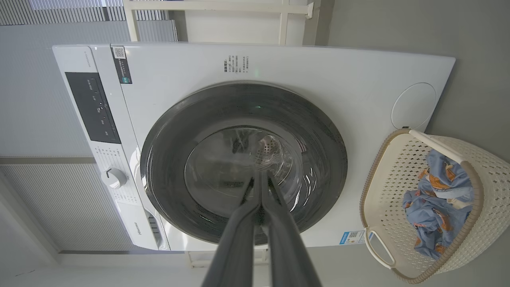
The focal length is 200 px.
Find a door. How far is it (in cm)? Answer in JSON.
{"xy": [167, 159], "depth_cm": 43.2}
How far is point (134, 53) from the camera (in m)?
0.345
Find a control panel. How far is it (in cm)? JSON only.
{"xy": [93, 107], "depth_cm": 38.9}
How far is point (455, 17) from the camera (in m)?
0.393
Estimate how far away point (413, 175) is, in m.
0.476
